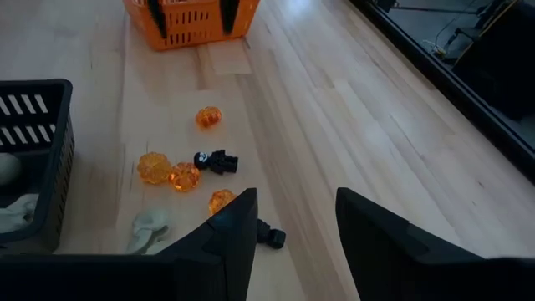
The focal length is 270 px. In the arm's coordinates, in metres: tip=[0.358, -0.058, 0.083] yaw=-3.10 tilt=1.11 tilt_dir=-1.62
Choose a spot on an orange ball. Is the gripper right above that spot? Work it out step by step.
Orange ball: pixel (185, 176)
Where the gripper would land: (261, 274)
Gap right in the image ≈ -0.060 m
Gap up in the image ≈ 0.065 m
Image right, in the arm's axes = (cos(yaw), sin(yaw)) = (cos(-3.10), sin(-3.10)) = (-0.999, -0.042)
Image up, in the arm's axes = (-sin(yaw), cos(yaw)) = (0.042, -0.999)
Move = gap right * image right + gap up * image up = -0.060 * (-0.999, -0.042) + 0.065 * (0.042, -0.999) = (0.063, -0.062) m
Goal = tip + move = (0.358, -0.058) + (0.063, -0.062) = (0.421, -0.120) m
Distance to move = sqrt(0.063^2 + (-0.062)^2) = 0.088 m
Lined up (within 0.02 m)? 0.088 >= 0.02, so no
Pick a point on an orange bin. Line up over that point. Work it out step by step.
Orange bin: pixel (192, 16)
Where the gripper would land: (261, 274)
Gap right in the image ≈ -0.090 m
Gap up in the image ≈ 0.251 m
Image right, in the arm's axes = (cos(yaw), sin(yaw)) = (cos(-3.10), sin(-3.10)) = (-0.999, -0.042)
Image up, in the arm's axes = (-sin(yaw), cos(yaw)) = (0.042, -0.999)
Move = gap right * image right + gap up * image up = -0.090 * (-0.999, -0.042) + 0.251 * (0.042, -0.999) = (0.100, -0.247) m
Goal = tip + move = (0.358, -0.058) + (0.100, -0.247) = (0.458, -0.305) m
Distance to move = sqrt(0.100^2 + (-0.247)^2) = 0.266 m
Lined up before moving (within 0.02 m)? 0.266 >= 0.02, so no
